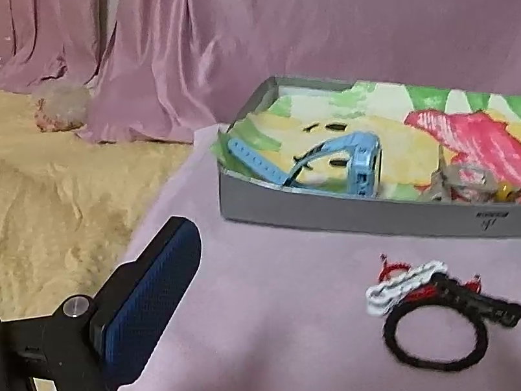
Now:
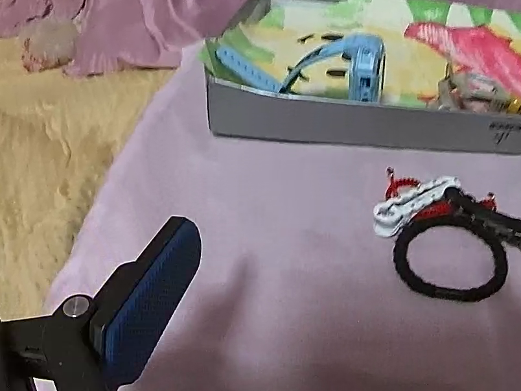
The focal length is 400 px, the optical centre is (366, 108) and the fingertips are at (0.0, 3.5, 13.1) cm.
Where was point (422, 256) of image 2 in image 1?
[409, 333]
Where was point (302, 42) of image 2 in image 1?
[307, 131]
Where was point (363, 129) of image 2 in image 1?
[359, 218]
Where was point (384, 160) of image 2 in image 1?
[378, 247]
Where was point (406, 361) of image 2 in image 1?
out of view
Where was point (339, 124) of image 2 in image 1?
[338, 214]
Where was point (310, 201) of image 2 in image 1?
[310, 283]
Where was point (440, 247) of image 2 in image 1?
[427, 325]
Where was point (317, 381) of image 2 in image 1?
out of view
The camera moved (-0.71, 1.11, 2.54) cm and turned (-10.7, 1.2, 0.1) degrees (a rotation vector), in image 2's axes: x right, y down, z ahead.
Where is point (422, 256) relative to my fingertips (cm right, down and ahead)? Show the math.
Match in image 1: (409, 333)
Lens distortion: too large to triangulate
Depth by eye ≈ 17.2 cm
Right of the camera ≈ 2.5 cm
Down from the camera ≈ 6.8 cm
From the fingertips = (right, down, depth) - fingertips = (2.5, 6.8, 17.2) - (0.0, 3.5, 13.1) = (2.5, 3.3, 4.1) cm
Between the fingers? no
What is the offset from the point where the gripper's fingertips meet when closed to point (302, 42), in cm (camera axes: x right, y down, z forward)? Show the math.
Match in image 1: (307, 131)
Lens distortion: too large to triangulate
Depth by eye ≈ 36.8 cm
Right of the camera ≈ -6.1 cm
Down from the camera ≈ -6.2 cm
From the fingertips = (right, down, depth) - fingertips = (-6.1, -6.2, 36.8) - (0.0, 3.5, 13.1) = (-6.1, -9.7, 23.7) cm
Between the fingers? no
